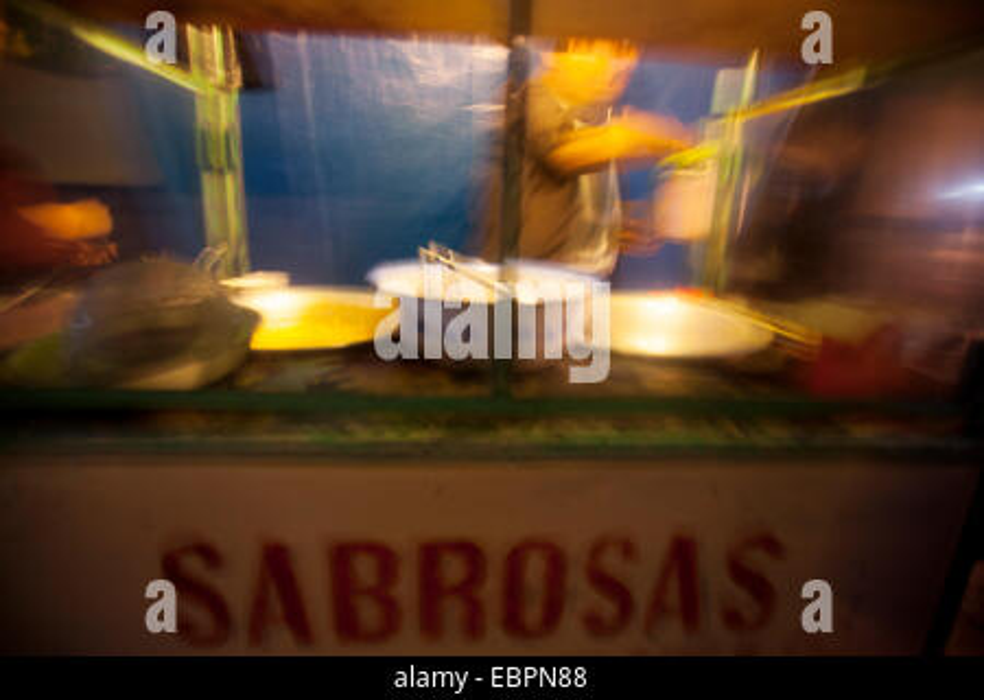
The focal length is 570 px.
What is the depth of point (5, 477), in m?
0.977
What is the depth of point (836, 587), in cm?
110.5
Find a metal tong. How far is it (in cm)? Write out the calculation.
Location: (462, 267)
Edges: (418, 248), (512, 294)
Span in pixels = √((512 - 418)² + (294 - 248)²) = 105 px
Real span ≈ 22.7 cm
Distance = focal length × real span / span in pixels = 570 × 22.7 / 105 = 123.2 cm
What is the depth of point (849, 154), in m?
1.570
